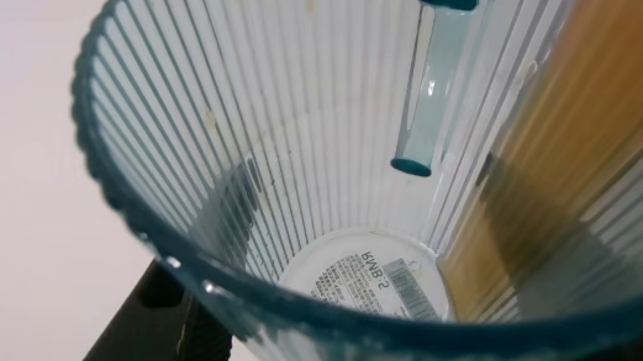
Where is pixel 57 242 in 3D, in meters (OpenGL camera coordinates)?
(-0.187, -0.044, -0.289)

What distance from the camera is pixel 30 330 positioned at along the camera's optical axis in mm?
274

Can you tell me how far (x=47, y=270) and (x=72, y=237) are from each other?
2.7cm

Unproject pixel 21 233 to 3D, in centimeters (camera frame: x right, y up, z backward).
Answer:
(-21.4, -3.8, -29.2)

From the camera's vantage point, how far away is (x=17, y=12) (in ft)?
1.112

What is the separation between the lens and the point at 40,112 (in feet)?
1.037

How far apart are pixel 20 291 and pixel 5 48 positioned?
7.64 inches

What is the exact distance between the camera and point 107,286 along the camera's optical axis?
0.913ft

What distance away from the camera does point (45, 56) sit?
1.076 feet

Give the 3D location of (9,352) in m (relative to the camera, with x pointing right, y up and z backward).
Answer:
(-0.209, -0.116, -0.271)

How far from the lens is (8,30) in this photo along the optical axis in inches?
13.20

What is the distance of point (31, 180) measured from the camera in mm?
302

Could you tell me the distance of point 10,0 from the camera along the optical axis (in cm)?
34.3

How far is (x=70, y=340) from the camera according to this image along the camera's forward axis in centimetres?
27.1
